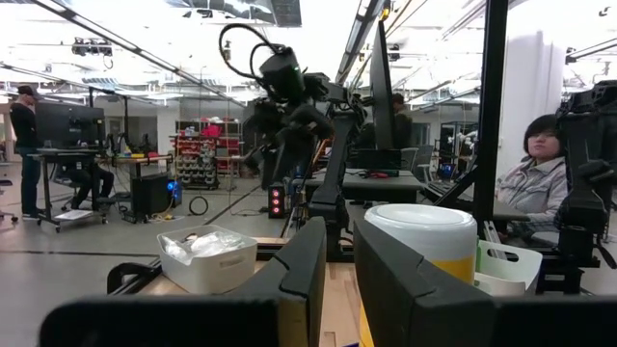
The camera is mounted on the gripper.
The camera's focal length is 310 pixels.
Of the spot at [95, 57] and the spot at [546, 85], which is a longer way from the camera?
The spot at [95, 57].
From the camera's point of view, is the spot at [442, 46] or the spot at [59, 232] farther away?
The spot at [442, 46].
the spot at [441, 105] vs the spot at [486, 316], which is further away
The spot at [441, 105].
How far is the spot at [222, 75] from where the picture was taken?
About 4.20 metres.
